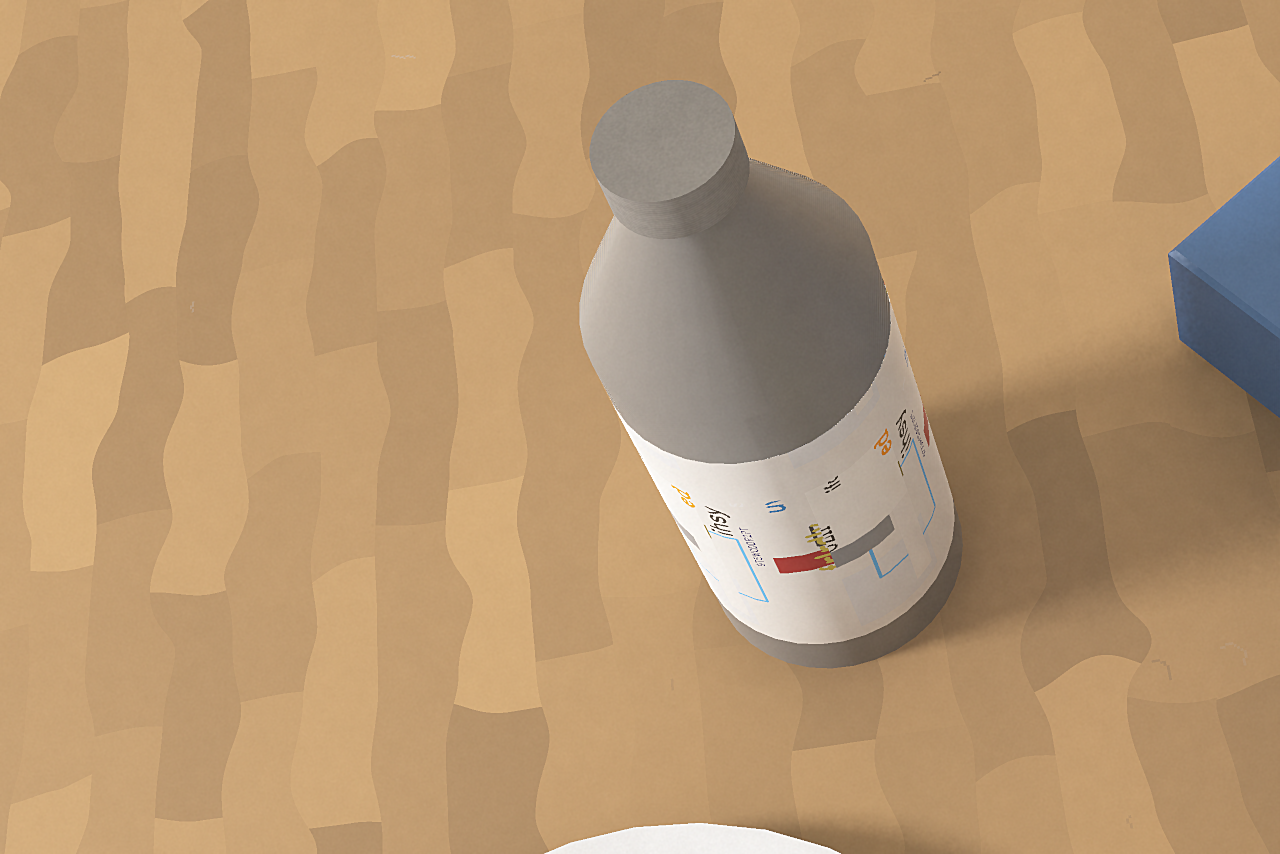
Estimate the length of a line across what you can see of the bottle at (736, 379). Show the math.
Real size ≈ 6.4 cm
Edge pixels: (621, 418), (897, 326)
Size in the image = √((897 - 621)² + (418 - 326)²) = 291 px
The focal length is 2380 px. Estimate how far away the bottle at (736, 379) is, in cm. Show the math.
Distance = focal length · real size / size in the image = 2380 · 6.4 / 291 = 52.3 cm
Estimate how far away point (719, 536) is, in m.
0.554
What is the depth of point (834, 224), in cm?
50.7
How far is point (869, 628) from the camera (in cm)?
59.2
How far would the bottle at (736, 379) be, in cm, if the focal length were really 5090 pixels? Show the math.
Distance = focal length · real size / size in the image = 5090 · 6.4 / 291 = 111.9 cm
